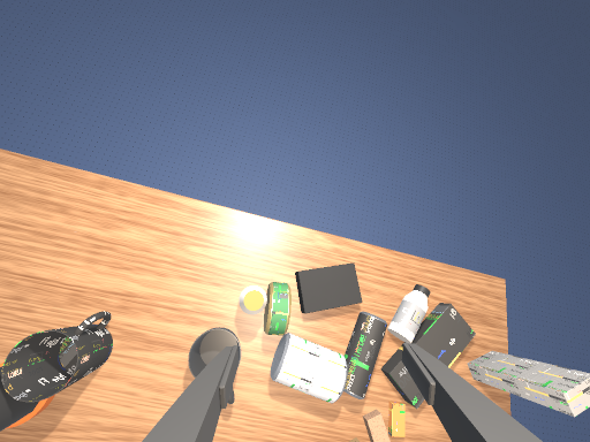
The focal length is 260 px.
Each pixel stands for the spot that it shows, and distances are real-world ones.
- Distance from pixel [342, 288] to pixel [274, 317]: 0.15 m
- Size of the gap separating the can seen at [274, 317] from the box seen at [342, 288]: 0.02 m
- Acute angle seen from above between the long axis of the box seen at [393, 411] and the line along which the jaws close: 82°
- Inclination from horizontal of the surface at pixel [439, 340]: 0°
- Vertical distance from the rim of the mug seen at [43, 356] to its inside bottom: 0.09 m
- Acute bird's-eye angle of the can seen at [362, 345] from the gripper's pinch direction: 64°
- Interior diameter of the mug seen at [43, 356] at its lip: 0.08 m
